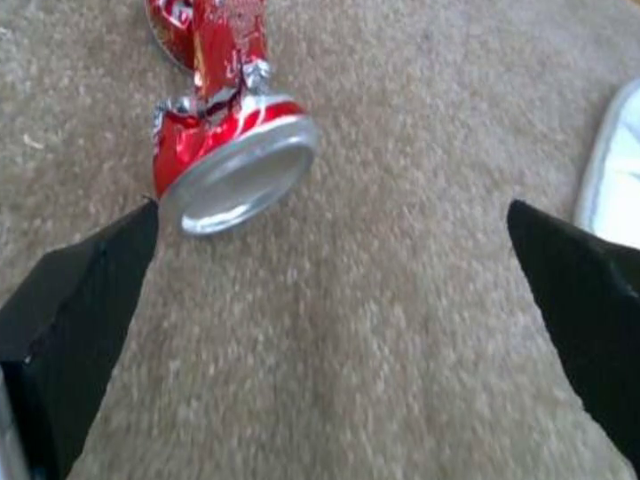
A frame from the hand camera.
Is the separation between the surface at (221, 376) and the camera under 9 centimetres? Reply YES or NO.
NO
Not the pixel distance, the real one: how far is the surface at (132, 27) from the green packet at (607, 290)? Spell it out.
green packet not visible
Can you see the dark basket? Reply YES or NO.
NO
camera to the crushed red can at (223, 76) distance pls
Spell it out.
fourteen centimetres
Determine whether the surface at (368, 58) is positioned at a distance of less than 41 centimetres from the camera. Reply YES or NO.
YES
